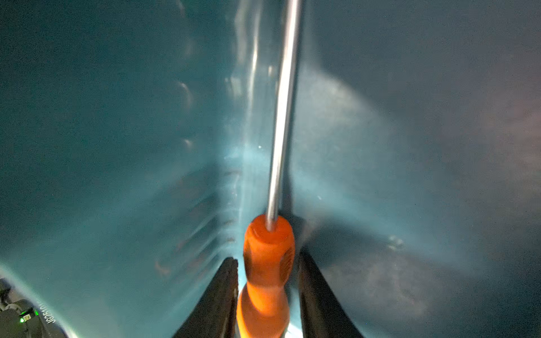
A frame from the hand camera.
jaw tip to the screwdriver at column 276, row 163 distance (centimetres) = 5
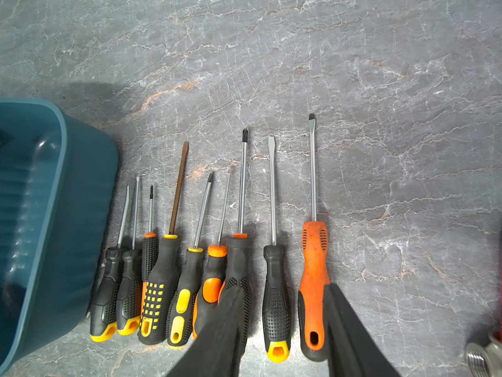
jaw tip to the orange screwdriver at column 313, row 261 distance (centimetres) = 9
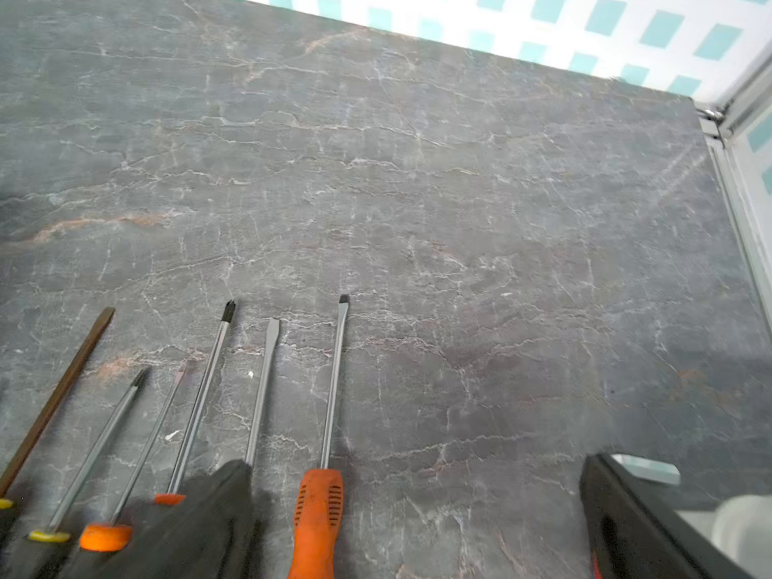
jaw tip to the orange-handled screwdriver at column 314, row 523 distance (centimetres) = 9
